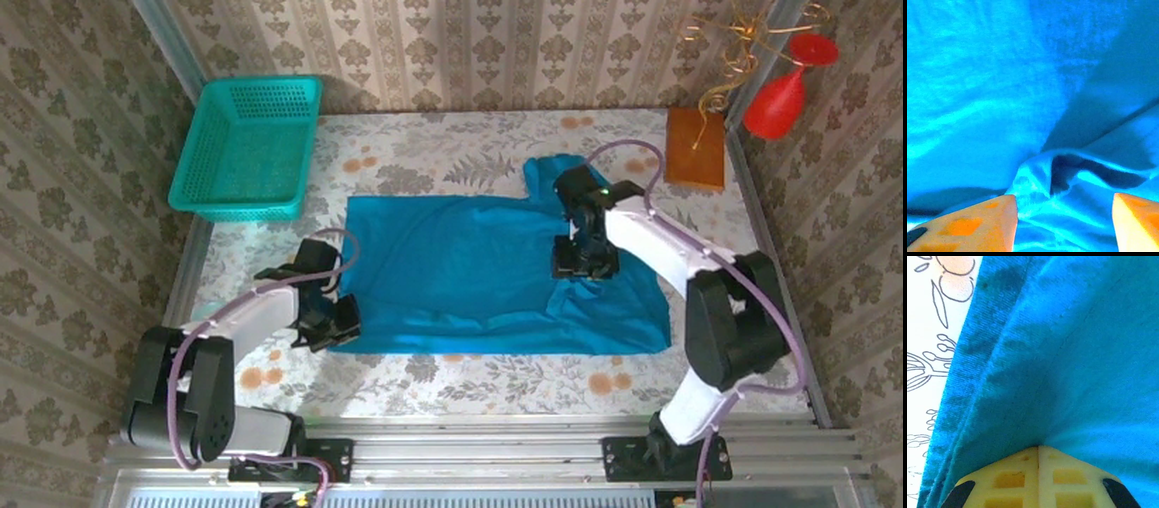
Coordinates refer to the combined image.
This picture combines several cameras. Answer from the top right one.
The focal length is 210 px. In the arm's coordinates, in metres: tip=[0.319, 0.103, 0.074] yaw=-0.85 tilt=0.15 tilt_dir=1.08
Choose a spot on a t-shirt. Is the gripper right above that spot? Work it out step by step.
T-shirt: pixel (1051, 173)
Where the gripper would land: (1067, 158)
Gap right in the image ≈ -0.011 m
Gap up in the image ≈ -0.008 m
Image right, in the arm's axes = (cos(yaw), sin(yaw)) = (cos(-0.85), sin(-0.85)) = (0.660, -0.751)
Image up, in the arm's axes = (-sin(yaw), cos(yaw)) = (0.751, 0.660)
Move = gap right × image right + gap up × image up = -0.011 × (0.660, -0.751) + (-0.008) × (0.751, 0.660) = (-0.013, 0.003) m
New position = tip + move = (0.319, 0.103) + (-0.013, 0.003) = (0.306, 0.106) m
Length of the move = √((-0.013)² + 0.003²) = 0.013 m
Lined up (within 0.02 m)? 0.013 < 0.02, so yes
